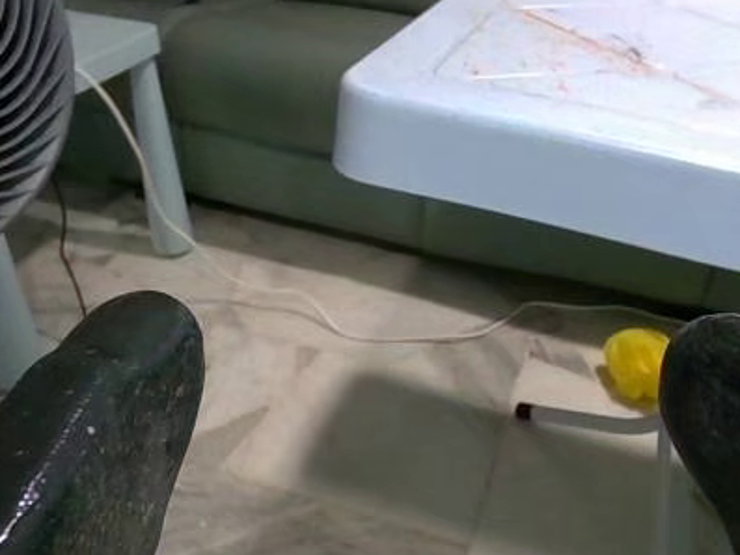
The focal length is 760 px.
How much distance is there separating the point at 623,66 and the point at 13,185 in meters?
0.38

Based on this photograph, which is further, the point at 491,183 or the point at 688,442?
the point at 491,183

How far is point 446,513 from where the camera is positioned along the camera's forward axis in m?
1.03

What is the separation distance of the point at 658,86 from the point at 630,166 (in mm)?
85

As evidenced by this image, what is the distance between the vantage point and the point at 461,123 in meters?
0.31

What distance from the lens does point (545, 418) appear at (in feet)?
3.82

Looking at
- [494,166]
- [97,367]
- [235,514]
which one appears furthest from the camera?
[235,514]

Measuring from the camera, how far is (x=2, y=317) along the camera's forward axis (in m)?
1.09

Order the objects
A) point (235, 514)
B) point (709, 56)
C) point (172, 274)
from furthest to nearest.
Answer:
point (172, 274) > point (235, 514) > point (709, 56)

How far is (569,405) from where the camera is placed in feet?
3.95

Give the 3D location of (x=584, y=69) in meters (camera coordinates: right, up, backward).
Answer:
(0.103, 0.101, -0.365)

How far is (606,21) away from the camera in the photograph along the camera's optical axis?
1.464 feet

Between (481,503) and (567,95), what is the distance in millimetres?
813

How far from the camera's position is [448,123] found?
30.9cm

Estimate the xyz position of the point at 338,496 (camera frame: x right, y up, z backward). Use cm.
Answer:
(-4.3, -29.8, -104.1)

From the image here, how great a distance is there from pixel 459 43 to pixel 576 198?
12.4 centimetres

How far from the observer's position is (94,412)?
70 millimetres

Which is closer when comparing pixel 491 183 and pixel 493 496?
pixel 491 183

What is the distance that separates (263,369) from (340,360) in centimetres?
12.6

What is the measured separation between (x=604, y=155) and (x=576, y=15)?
19.7 centimetres

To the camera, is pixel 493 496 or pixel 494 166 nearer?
pixel 494 166

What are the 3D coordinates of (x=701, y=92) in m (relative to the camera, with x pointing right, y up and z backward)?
(0.155, 0.087, -0.353)

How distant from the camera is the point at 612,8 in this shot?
1.558ft
